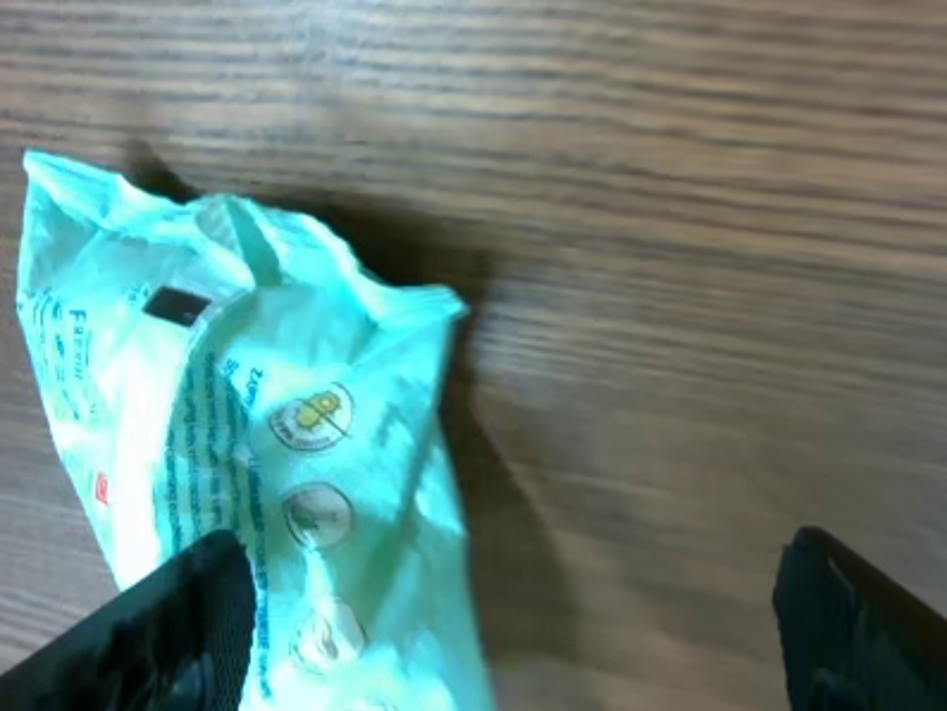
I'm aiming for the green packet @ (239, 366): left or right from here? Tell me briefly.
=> With respect to the fingers, the green packet @ (239, 366) is located on the left.
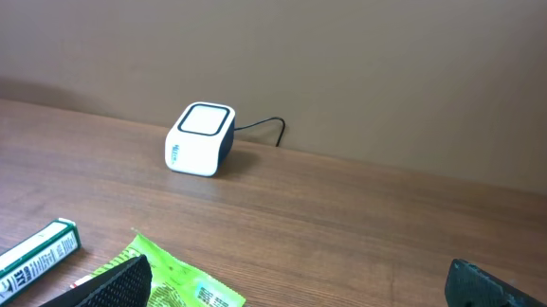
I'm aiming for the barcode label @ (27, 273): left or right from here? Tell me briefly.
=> With respect to the fingers, the barcode label @ (27, 273) is located on the left.
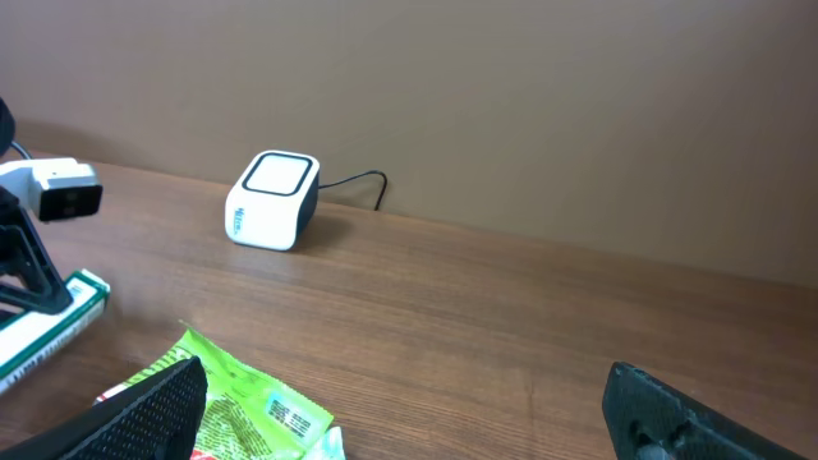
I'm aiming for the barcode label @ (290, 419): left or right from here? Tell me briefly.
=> With respect to the fingers, the barcode label @ (290, 419) is located on the left.
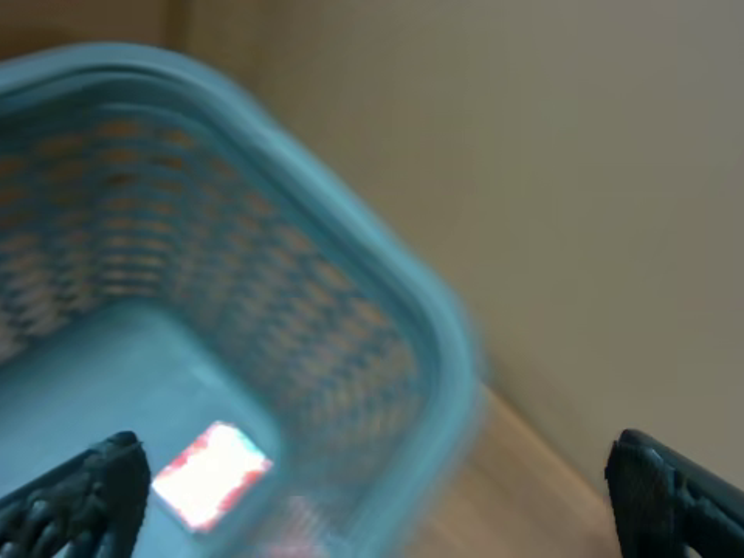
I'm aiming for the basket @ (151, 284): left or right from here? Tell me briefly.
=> With respect to the fingers, the basket @ (151, 284) is located on the left.
